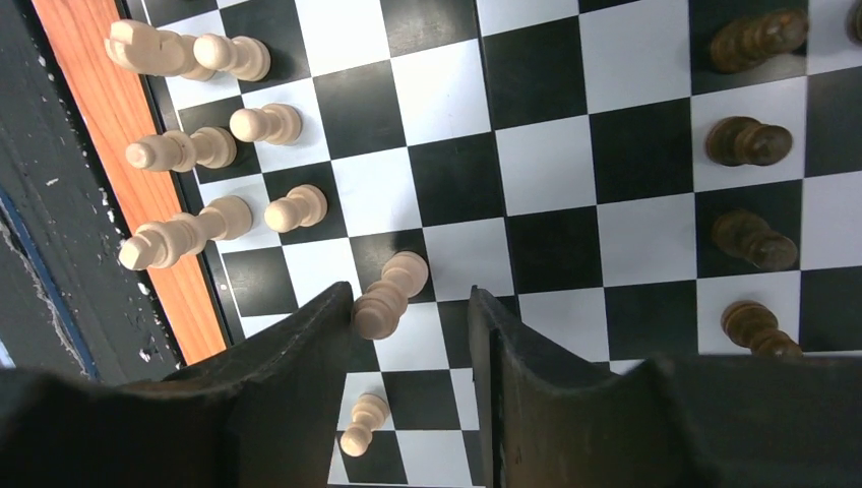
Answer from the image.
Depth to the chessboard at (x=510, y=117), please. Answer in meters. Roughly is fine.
0.15 m

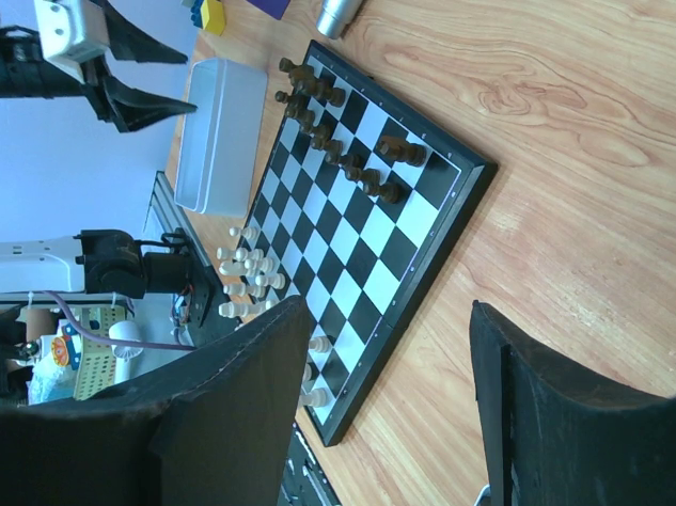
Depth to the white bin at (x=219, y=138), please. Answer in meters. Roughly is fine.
0.56 m

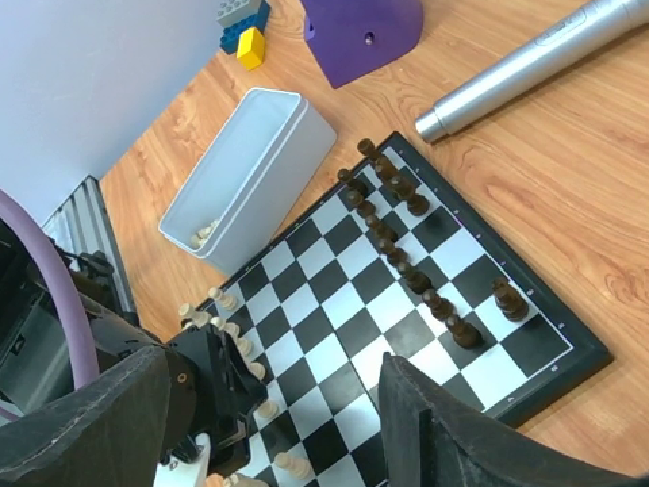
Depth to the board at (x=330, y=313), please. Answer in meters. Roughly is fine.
0.48 m

